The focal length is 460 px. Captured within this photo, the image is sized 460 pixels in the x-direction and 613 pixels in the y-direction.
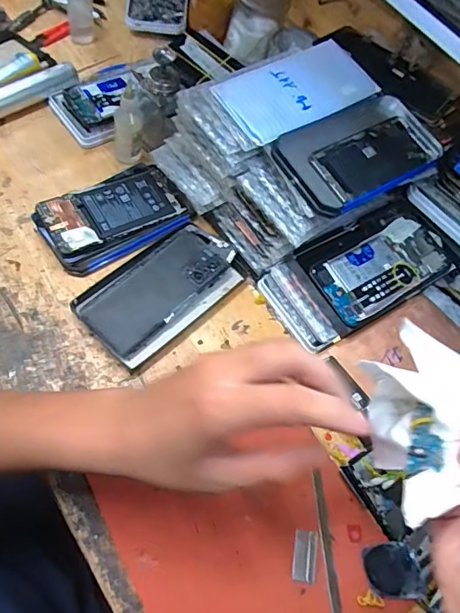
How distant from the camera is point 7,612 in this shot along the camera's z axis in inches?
15.11

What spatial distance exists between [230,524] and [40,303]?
10.89 inches

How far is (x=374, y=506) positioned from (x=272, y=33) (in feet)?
1.988

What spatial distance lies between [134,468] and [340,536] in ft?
0.742

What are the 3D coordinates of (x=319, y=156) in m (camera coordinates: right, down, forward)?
(0.083, -0.145, 0.449)

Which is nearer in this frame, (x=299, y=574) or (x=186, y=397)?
(x=186, y=397)

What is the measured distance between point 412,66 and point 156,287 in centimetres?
37.6

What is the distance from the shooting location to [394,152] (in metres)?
0.480

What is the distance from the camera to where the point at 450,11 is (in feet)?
1.454

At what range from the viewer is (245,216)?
19.15 inches

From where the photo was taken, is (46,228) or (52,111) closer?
(46,228)

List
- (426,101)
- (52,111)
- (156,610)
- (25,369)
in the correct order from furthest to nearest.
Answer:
(52,111)
(426,101)
(25,369)
(156,610)

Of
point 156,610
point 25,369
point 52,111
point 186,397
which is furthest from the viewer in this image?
point 52,111

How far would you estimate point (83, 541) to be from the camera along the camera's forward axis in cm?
36.9

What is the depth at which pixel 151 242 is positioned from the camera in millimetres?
511

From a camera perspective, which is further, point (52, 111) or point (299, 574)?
point (52, 111)

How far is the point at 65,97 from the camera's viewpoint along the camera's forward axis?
1.856 feet

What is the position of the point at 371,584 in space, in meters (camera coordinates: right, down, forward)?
(0.114, 0.228, 0.401)

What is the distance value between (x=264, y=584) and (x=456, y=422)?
0.217m

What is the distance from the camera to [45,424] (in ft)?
0.963

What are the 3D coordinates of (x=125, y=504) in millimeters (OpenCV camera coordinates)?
(-89, 165, 382)

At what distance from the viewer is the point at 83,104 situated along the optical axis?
563 mm

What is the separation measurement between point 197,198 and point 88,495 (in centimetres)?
31.6
